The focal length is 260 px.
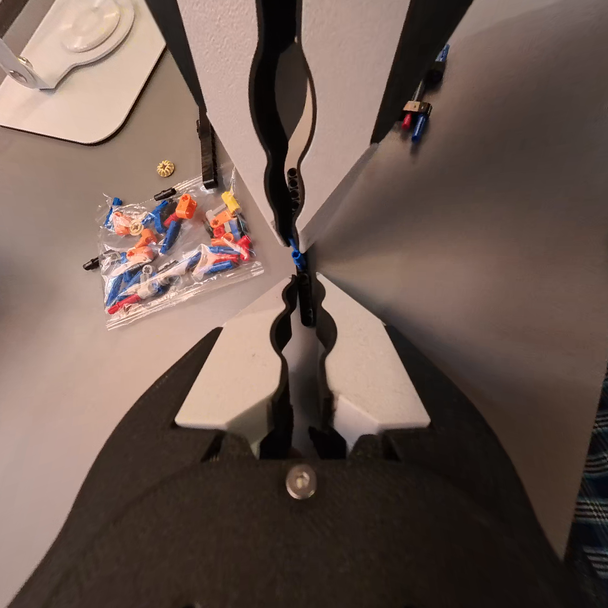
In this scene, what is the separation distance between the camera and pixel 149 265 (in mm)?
172

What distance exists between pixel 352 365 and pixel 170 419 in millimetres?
52

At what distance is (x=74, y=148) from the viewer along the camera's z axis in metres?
0.22

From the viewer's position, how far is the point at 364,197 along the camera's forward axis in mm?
160

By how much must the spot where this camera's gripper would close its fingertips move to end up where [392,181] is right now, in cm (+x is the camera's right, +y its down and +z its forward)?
(5.5, -6.1, 0.7)

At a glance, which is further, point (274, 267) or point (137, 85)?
point (137, 85)

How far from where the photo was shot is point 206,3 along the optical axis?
2.65 inches

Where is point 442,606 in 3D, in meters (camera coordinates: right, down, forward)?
(0.020, 0.043, 0.036)

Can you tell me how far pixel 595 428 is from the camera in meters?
0.14

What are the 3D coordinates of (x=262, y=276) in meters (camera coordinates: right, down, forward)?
(-0.026, -0.017, 0.160)

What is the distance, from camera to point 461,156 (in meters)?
0.15

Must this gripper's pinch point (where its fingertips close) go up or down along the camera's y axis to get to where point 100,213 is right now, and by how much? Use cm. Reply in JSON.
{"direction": "up", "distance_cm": 5.4}

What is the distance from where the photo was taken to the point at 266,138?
9.0 cm

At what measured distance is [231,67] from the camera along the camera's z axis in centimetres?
7.6

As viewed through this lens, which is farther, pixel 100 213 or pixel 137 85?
pixel 137 85

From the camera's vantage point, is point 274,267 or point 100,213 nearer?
point 274,267

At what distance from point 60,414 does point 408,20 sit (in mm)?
248

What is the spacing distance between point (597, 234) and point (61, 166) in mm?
374

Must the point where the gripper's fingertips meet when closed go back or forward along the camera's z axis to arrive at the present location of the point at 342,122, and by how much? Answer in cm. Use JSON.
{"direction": "back", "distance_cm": 7.4}

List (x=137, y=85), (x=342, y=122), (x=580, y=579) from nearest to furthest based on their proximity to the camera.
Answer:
(x=342, y=122) < (x=580, y=579) < (x=137, y=85)

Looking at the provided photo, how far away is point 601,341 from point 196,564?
0.587 ft

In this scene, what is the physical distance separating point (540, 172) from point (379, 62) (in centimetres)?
13.9

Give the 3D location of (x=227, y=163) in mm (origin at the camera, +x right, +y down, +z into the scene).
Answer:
(-55, -100, 183)

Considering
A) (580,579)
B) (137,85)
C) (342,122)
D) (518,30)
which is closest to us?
(342,122)

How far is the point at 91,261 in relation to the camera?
0.18 m

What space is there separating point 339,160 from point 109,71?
11.06 inches

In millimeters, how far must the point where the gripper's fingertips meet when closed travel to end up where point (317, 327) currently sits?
51
